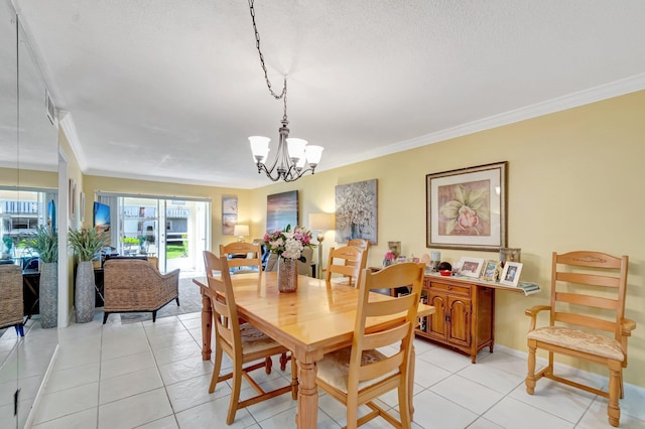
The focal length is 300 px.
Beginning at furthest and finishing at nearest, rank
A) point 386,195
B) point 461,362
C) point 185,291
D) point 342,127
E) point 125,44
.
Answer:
1. point 185,291
2. point 386,195
3. point 342,127
4. point 461,362
5. point 125,44

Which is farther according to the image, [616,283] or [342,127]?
[342,127]

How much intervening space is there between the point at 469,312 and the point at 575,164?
1.59 meters

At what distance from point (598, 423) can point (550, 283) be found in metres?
1.07

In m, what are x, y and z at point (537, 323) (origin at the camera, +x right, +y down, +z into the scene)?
(1.99, 1.01, 2.76)

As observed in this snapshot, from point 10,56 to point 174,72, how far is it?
864 millimetres

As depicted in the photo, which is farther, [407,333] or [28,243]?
[28,243]

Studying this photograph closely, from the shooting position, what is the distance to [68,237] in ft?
12.0

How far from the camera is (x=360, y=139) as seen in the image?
384 centimetres

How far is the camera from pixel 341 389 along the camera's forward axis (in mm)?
1498

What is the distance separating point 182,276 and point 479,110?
7122 millimetres

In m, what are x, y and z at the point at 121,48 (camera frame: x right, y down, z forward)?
(-1.28, -1.06, 1.90)

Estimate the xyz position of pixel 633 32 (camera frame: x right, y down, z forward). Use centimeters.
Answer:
(181, -106, 173)

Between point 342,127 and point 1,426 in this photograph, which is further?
point 342,127

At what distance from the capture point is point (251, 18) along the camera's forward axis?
1625 mm

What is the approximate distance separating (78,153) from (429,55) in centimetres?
505

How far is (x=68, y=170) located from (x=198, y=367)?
292 cm

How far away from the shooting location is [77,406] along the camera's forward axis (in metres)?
2.06

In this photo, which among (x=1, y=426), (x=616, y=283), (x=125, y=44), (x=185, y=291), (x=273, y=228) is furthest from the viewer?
(x=273, y=228)

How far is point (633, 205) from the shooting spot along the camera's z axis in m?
2.29

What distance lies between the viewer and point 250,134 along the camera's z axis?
3.64 meters

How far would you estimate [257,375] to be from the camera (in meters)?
2.55

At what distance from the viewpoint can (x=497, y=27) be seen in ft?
5.57
